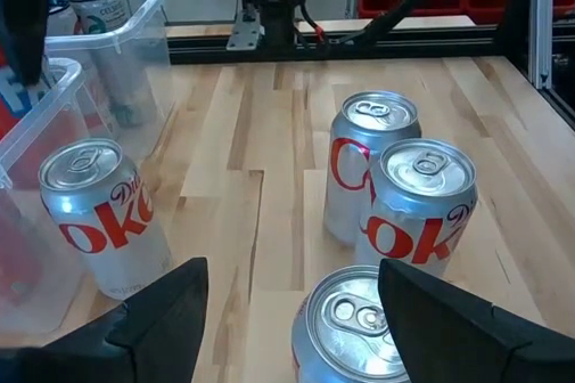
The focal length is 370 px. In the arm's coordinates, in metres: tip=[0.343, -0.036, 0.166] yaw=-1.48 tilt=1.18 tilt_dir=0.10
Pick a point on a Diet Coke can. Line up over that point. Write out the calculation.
Diet Coke can: pixel (351, 374)
Spot straight below the gripper: (292, 366)
Gap right in the picture ≈ 0.021 m
Gap up in the picture ≈ -0.009 m
Picture right, in the arm's axes = (cos(yaw), sin(yaw)) = (cos(-1.48), sin(-1.48)) = (0.091, -0.996)
Picture up, in the arm's axes = (-sin(yaw), cos(yaw)) = (0.996, 0.091)
Move = gap right * picture right + gap up * picture up = 0.021 * (0.091, -0.996) + (-0.009) * (0.996, 0.091) = (-0.007, -0.022) m
Goal = tip + move = (0.343, -0.036) + (-0.007, -0.022) = (0.336, -0.058) m
Length of the move = sqrt((-0.007)^2 + (-0.022)^2) = 0.023 m
Lined up to begin with (within 0.02 m)? 0.023 >= 0.02, so no
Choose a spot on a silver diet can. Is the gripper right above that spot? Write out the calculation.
Silver diet can: pixel (97, 203)
Spot straight below the gripper: (292, 366)
Gap right in the picture ≈ -0.114 m
Gap up in the picture ≈ 0.104 m
Picture right, in the arm's axes = (cos(yaw), sin(yaw)) = (cos(-1.48), sin(-1.48)) = (0.091, -0.996)
Picture up, in the arm's axes = (-sin(yaw), cos(yaw)) = (0.996, 0.091)
Move = gap right * picture right + gap up * picture up = -0.114 * (0.091, -0.996) + 0.104 * (0.996, 0.091) = (0.093, 0.123) m
Goal = tip + move = (0.343, -0.036) + (0.093, 0.123) = (0.436, 0.087) m
Length of the move = sqrt(0.093^2 + 0.123^2) = 0.154 m
Lined up (within 0.02 m)? 0.154 >= 0.02, so no
